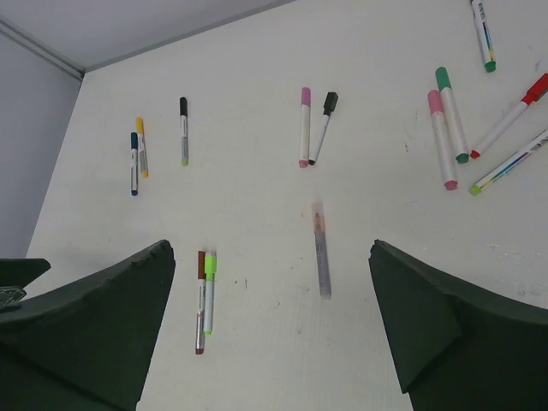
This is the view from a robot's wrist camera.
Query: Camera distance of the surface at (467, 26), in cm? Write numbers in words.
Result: forty centimetres
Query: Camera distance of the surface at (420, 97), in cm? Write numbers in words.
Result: forty centimetres
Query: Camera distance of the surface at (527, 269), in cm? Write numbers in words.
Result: thirty centimetres
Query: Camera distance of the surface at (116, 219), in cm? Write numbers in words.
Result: sixty-two centimetres
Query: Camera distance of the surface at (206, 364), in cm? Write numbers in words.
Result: forty-four centimetres
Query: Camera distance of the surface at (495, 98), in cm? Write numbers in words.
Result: thirty-six centimetres
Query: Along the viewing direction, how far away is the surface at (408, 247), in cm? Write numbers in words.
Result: thirty-six centimetres
